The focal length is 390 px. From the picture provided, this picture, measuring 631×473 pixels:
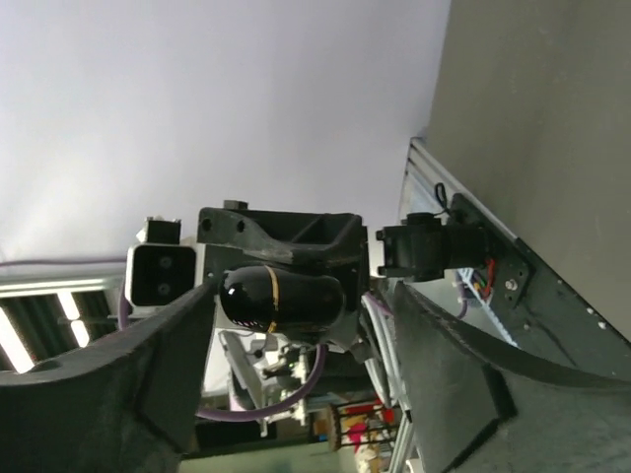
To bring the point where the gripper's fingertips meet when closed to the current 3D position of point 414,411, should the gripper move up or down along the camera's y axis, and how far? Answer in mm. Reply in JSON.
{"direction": "down", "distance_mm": 34}

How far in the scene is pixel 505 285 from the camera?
493mm

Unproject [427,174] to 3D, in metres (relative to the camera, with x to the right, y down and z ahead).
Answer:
(0.207, -0.120, 0.711)

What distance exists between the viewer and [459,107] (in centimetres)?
58.7

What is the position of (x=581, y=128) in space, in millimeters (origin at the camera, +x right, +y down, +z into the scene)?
(258, -108, 370)

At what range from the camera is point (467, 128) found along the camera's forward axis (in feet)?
1.869

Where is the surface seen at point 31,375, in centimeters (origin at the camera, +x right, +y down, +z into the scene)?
(-4.7, 2.3, 6.3)

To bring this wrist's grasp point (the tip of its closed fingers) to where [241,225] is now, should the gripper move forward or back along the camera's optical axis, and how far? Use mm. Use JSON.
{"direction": "forward", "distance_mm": 63}

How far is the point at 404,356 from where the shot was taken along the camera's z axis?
0.439ft

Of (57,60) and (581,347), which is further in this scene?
(57,60)

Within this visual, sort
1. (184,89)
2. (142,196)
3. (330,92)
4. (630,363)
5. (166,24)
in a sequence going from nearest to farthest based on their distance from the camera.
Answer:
(630,363)
(166,24)
(184,89)
(330,92)
(142,196)

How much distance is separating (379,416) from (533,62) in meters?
3.620

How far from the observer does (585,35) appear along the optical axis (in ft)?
1.179

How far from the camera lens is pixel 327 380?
3.307m

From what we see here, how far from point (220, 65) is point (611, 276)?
612 mm

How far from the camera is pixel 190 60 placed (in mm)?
628

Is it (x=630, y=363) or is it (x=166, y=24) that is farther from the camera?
(x=166, y=24)

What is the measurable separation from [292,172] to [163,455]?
0.702m

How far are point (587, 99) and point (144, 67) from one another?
2.015ft

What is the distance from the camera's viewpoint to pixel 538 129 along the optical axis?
42.6 centimetres

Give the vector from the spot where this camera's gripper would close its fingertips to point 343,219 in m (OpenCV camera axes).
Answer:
(0.019, -0.031, 0.065)

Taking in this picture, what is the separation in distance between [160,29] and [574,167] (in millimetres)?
602

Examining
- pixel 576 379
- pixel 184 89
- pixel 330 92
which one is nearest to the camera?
pixel 576 379

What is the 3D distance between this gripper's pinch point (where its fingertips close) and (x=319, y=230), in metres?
0.069

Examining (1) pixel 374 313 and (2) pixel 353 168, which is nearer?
(2) pixel 353 168

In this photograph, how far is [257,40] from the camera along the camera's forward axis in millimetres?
629
